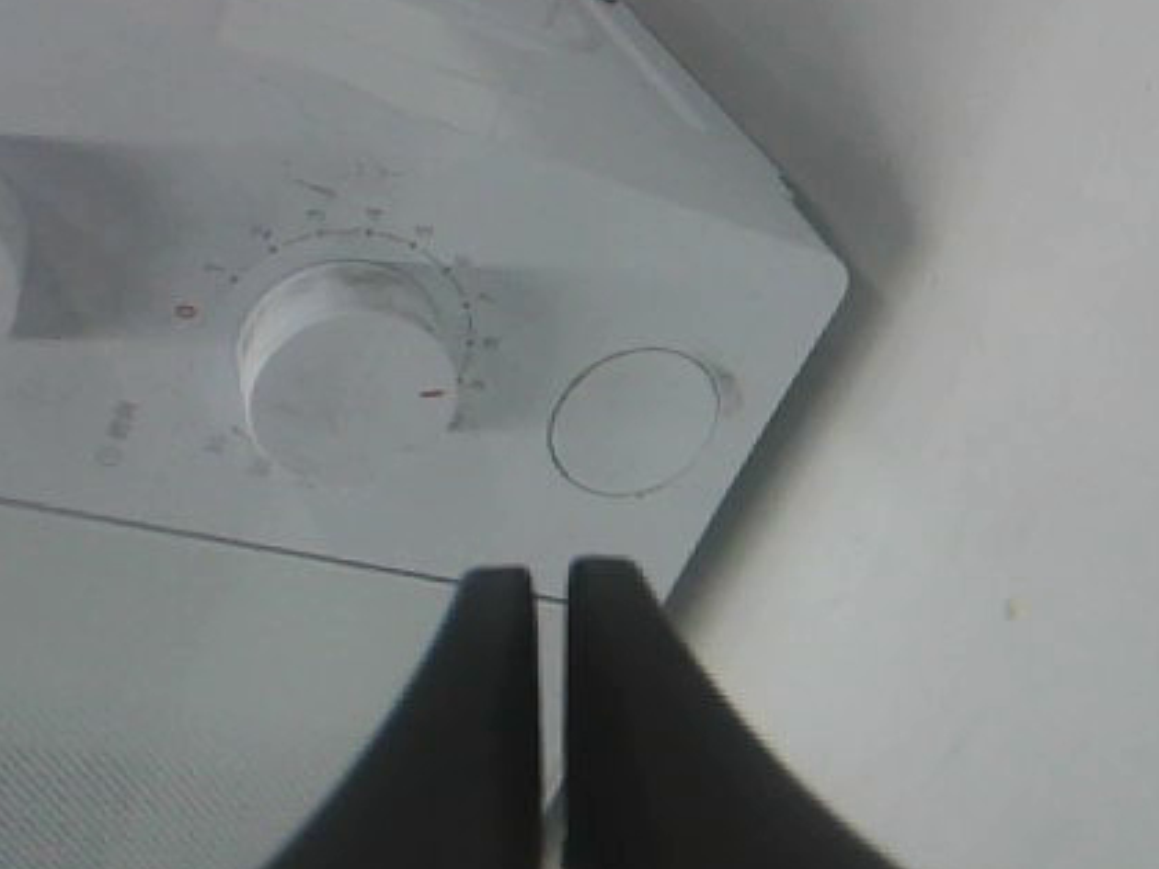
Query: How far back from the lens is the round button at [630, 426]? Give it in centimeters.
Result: 27.2cm.
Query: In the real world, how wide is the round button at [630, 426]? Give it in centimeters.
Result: 3.5cm.
